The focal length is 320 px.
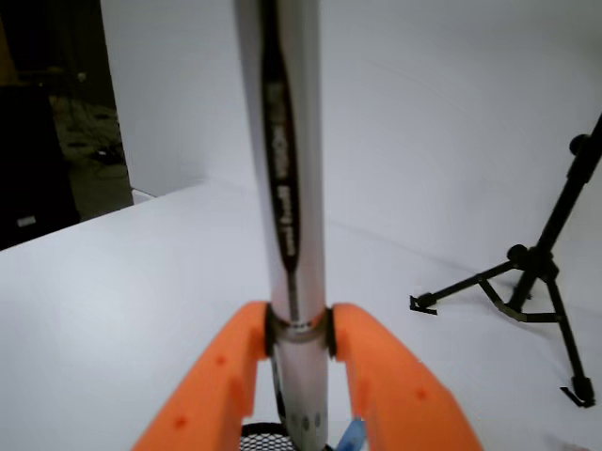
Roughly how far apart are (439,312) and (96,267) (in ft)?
1.387

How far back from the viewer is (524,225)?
1.367 ft

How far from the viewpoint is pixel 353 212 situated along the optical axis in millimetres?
529

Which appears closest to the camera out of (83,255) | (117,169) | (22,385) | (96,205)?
(22,385)

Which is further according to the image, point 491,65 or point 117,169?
point 117,169

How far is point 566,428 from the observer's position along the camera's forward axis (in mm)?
270

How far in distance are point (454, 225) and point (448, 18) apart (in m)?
0.260

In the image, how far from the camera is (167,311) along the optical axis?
1.127 feet

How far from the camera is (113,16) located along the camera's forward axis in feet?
2.024

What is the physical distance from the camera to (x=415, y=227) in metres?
0.487

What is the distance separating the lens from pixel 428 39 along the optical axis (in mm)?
391

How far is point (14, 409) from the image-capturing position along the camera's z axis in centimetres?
23.7

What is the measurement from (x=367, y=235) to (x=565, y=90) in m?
0.307

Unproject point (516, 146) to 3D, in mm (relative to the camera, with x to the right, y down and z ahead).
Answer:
(248, -103, 389)

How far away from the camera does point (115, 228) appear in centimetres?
47.5

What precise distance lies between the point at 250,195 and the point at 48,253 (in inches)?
12.56

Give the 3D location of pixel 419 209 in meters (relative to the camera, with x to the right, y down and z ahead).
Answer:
(0.159, -0.032, 0.475)

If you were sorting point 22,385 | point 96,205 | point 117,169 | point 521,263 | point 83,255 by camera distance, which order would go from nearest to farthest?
point 22,385 < point 521,263 < point 83,255 < point 96,205 < point 117,169

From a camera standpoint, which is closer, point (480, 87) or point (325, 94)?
point (480, 87)

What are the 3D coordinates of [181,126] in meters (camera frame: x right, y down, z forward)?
(-0.260, -0.210, 0.641)

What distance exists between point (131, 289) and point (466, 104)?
1.498 ft

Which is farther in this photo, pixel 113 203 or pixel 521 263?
pixel 113 203

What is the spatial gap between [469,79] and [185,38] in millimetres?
466
